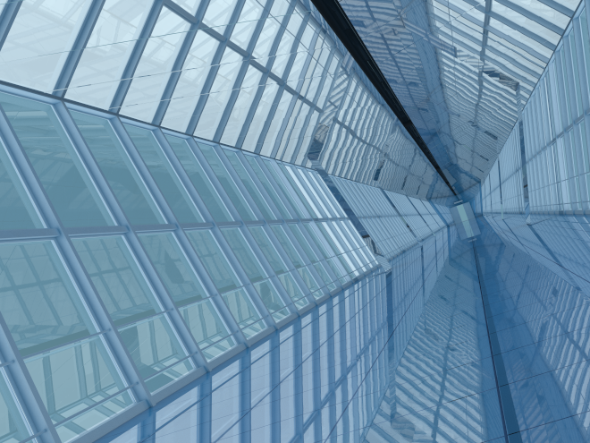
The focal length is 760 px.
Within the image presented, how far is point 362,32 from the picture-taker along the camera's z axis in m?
10.0

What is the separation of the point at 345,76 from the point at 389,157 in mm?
18264

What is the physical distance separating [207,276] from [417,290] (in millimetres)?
3531

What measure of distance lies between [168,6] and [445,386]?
469 centimetres

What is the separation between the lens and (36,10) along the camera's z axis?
736 centimetres

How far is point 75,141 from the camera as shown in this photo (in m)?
11.9

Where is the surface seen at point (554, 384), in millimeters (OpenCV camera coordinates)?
(1325, 793, 4210)

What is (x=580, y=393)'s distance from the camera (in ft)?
12.7

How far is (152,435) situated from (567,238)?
29.1 ft

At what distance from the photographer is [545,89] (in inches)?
953

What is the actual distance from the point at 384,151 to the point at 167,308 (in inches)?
678

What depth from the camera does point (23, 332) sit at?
37996 mm

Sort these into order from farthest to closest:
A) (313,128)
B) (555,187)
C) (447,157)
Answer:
(447,157), (555,187), (313,128)

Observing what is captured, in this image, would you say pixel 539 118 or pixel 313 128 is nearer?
pixel 313 128

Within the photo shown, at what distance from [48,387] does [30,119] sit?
12.9 m

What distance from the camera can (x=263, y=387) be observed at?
26.0ft

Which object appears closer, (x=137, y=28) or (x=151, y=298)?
(x=137, y=28)

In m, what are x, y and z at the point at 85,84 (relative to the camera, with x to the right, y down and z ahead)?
(-3.10, -1.97, 11.10)

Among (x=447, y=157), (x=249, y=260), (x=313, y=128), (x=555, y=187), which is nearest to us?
(x=313, y=128)

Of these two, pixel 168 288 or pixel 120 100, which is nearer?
pixel 120 100

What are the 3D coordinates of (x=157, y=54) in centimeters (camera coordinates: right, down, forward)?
(-180, -213, 971)

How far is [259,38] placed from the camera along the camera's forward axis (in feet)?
31.1

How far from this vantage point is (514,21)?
48.0 ft
